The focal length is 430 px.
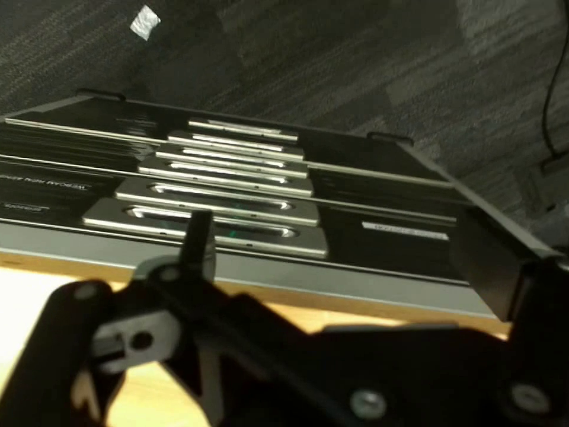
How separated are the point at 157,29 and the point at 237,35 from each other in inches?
8.62

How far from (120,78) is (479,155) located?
3.463 feet

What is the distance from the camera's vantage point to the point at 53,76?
1214mm

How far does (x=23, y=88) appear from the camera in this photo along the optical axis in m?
1.227

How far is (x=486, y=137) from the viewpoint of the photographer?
1.271 m

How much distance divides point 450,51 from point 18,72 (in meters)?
1.203

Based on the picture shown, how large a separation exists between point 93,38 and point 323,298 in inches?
45.13

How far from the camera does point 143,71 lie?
1211 millimetres

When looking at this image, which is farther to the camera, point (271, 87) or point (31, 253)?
point (271, 87)

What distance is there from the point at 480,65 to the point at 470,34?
0.086 m

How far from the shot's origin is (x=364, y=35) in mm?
1174

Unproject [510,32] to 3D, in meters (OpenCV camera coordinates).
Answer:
(0.597, -0.477, 1.174)

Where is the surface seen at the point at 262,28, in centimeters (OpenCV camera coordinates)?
(-5.9, -49.8, 117.0)

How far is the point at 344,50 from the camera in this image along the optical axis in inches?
46.78

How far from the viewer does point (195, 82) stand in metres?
1.221

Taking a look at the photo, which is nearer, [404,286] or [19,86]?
[404,286]

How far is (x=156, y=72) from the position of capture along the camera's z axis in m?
1.212

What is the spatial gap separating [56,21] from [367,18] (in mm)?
841

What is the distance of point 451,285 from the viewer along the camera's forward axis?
390mm

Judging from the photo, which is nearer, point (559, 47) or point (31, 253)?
point (31, 253)

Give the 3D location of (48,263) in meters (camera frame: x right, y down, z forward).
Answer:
(-0.174, 0.036, 0.314)
